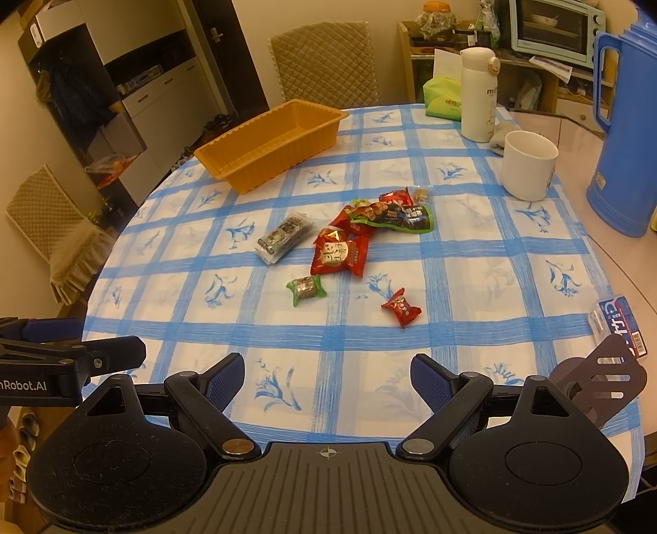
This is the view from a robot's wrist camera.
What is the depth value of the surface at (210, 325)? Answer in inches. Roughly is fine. 14 inches
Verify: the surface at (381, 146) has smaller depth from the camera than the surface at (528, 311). no
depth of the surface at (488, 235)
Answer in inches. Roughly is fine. 14 inches
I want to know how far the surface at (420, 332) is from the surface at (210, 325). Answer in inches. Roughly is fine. 10 inches
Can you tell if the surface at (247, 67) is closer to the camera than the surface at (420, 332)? no
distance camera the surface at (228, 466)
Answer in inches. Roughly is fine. 2 inches
